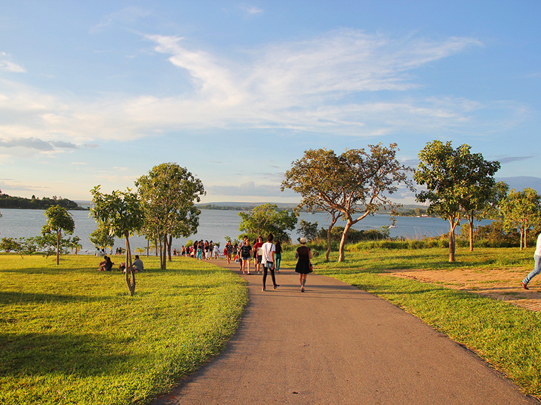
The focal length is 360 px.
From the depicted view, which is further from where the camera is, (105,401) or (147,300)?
(147,300)

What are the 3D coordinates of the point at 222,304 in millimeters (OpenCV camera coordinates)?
(-1150, 2450, 8704)

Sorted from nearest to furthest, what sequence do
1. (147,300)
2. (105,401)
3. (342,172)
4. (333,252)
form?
1. (105,401)
2. (147,300)
3. (342,172)
4. (333,252)

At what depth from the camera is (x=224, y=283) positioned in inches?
486

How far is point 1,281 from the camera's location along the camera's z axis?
1326 centimetres

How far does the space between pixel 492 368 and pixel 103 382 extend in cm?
501

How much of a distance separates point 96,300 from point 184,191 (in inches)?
449

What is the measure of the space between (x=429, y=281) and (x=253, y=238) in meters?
19.7

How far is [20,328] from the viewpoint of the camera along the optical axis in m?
6.97

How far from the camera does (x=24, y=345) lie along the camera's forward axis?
19.5 feet

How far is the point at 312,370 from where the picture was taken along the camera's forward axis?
471cm

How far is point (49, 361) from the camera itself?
5175 mm

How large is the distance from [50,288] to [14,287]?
1.35 metres

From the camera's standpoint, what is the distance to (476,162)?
16.4m

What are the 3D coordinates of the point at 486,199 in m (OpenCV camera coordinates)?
(9.67, -0.13, 16.56)

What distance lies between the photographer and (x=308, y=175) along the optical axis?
1877 centimetres

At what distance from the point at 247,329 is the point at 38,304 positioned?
6.03 meters

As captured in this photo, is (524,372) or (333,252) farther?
(333,252)

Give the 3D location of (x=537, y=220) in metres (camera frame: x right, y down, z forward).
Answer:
(16.65, 1.13, 23.19)

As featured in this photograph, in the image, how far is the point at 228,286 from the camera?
11575 millimetres

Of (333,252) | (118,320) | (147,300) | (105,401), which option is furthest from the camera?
(333,252)

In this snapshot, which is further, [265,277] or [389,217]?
[389,217]

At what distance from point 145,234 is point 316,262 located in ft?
33.2
